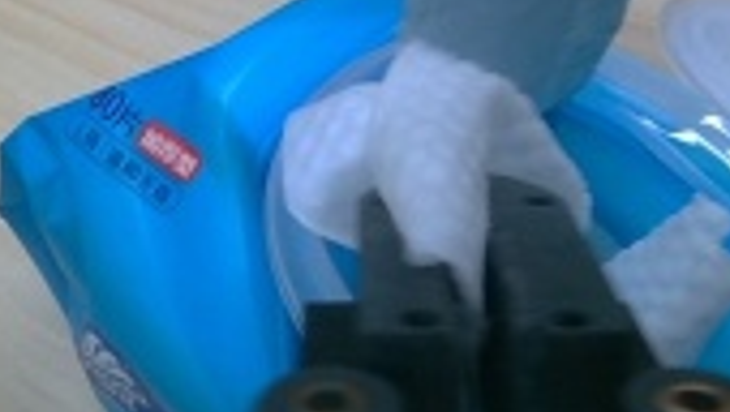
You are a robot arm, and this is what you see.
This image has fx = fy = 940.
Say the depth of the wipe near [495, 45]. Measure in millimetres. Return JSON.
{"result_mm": 126}

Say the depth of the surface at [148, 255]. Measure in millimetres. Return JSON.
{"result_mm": 148}

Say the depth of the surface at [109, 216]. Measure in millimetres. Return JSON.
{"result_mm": 152}

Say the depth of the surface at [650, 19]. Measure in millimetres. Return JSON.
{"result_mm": 247}

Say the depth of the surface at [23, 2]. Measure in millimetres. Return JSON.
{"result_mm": 290}

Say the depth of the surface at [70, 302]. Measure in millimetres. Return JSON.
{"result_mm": 169}

